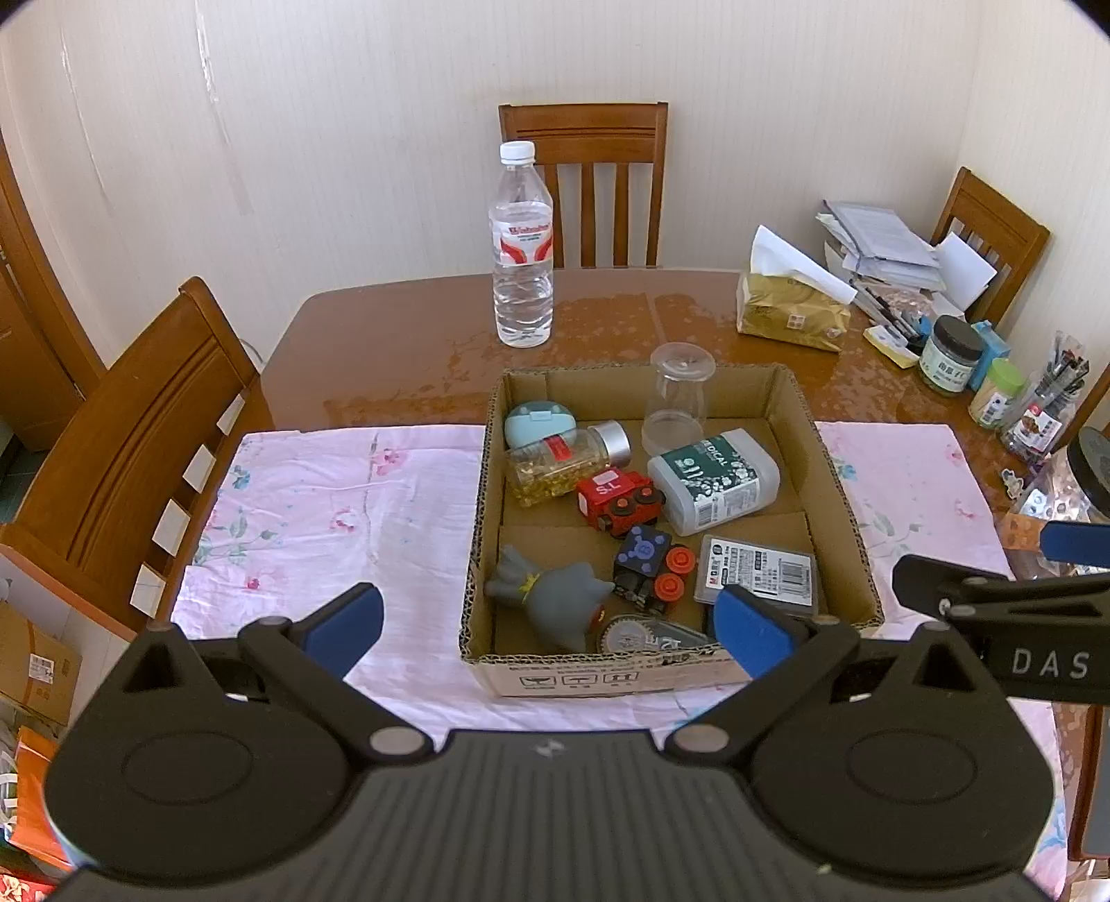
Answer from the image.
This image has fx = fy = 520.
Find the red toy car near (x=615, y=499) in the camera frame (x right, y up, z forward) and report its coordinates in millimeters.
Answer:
(47, -24, 365)
